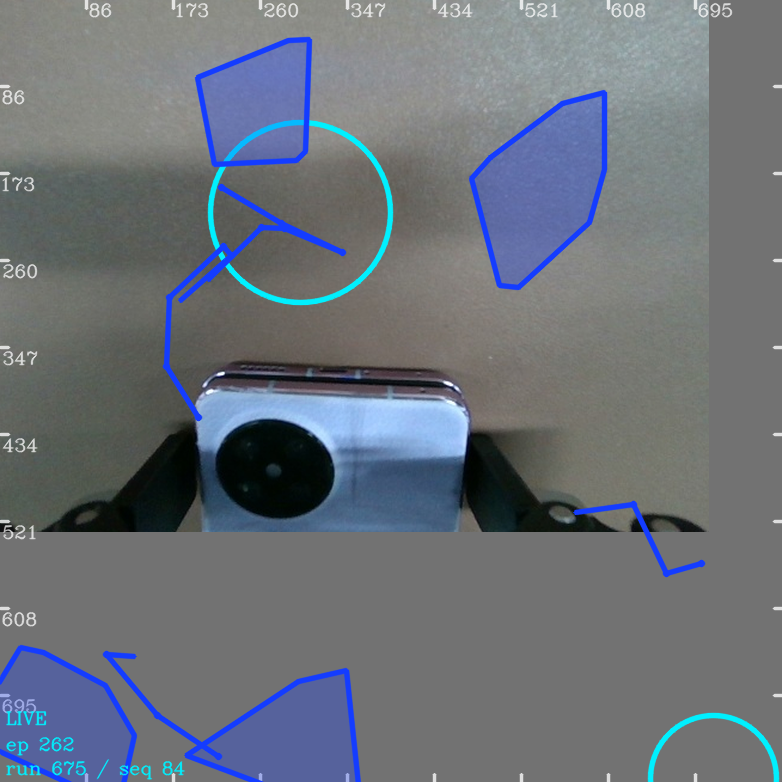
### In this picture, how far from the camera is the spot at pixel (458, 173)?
The depth is 116mm.

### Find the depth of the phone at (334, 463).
That's 119mm.

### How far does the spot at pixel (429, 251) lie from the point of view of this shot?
Approximately 121mm.

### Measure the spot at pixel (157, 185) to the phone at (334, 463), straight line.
Around 85mm, point to point.

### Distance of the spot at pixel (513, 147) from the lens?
Depth: 114mm.

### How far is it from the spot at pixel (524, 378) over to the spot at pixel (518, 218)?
About 46mm apart.

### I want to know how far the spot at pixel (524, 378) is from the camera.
It's about 129mm away.

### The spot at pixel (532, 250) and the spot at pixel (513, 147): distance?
About 27mm apart.

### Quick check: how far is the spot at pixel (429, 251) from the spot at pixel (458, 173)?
Roughly 21mm.

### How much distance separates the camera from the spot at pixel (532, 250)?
That's 120mm.

